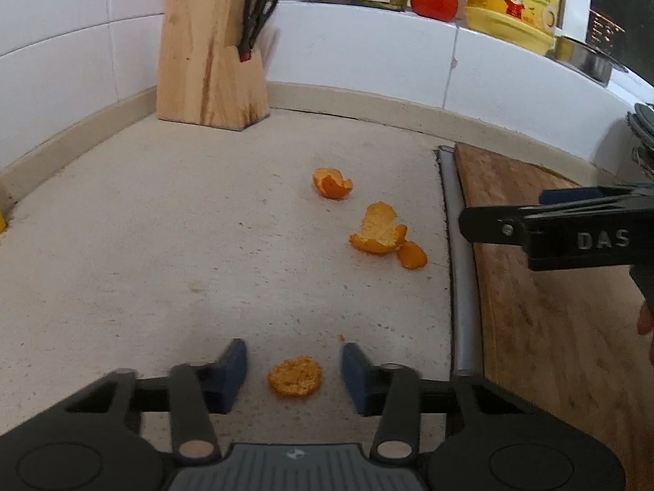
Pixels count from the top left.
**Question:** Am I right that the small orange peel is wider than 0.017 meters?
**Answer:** Yes.

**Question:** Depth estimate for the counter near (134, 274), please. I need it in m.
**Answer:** 0.210 meters.

